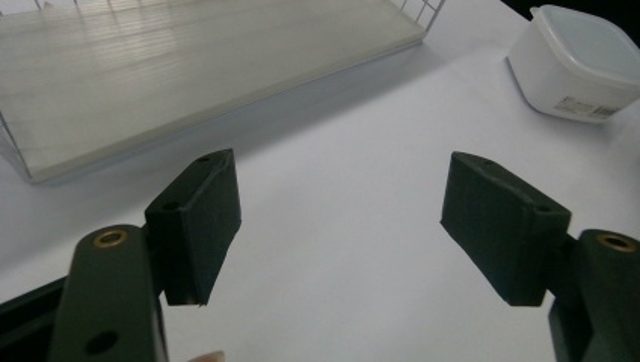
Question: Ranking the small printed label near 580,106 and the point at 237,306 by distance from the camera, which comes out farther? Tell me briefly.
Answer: Probably the small printed label near 580,106.

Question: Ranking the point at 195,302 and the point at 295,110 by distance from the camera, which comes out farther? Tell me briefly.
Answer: Probably the point at 295,110.

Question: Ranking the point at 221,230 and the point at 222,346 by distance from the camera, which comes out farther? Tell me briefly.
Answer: Probably the point at 222,346.

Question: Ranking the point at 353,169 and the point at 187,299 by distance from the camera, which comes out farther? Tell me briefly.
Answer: Probably the point at 353,169.

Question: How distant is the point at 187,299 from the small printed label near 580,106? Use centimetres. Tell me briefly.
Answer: Around 43 centimeters.

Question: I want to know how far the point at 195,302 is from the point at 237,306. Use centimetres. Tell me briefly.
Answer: approx 12 centimeters

